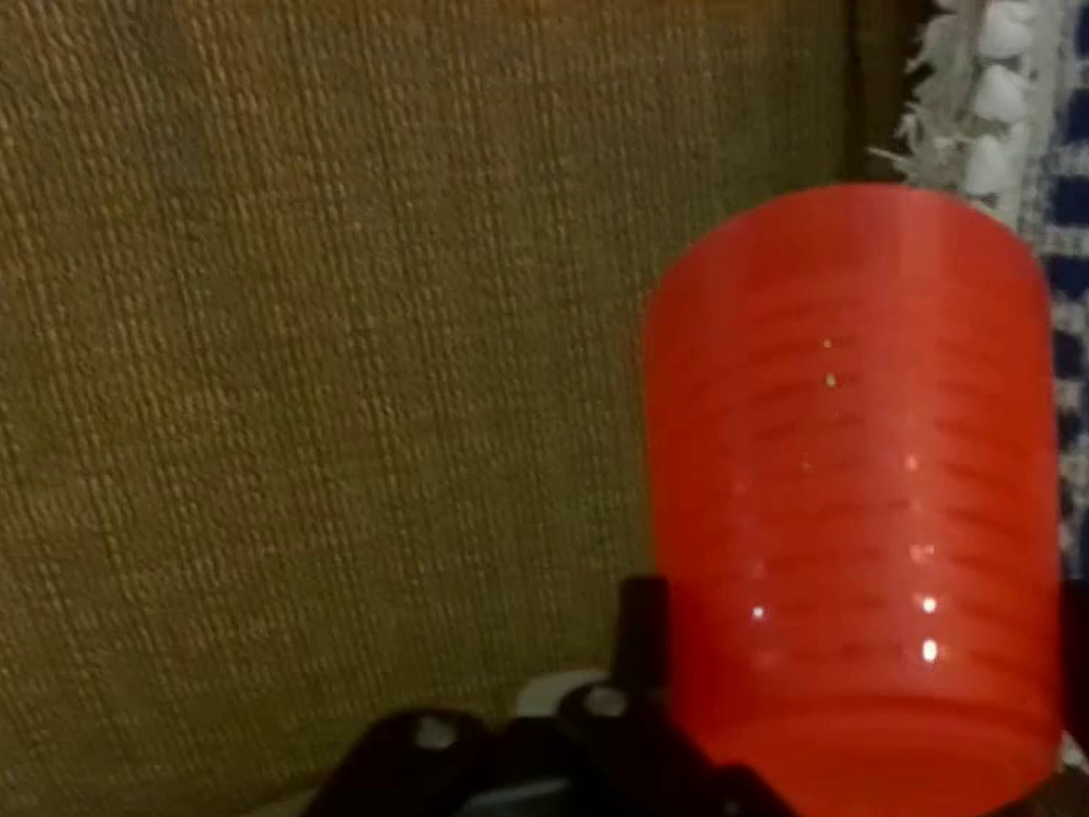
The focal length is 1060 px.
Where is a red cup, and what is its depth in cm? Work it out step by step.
Location: (846, 323)
Endpoints: (655, 519), (1057, 497)
Apparent size = √((1057 - 655)² + (519 - 497)²) = 403 px
Physical size ≈ 6.1 cm
Distance = focal length × physical size / apparent size = 1060 × 6.1 / 403 = 16.0 cm
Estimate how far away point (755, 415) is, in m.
0.15
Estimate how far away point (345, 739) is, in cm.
43.2
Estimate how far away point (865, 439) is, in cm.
14.6
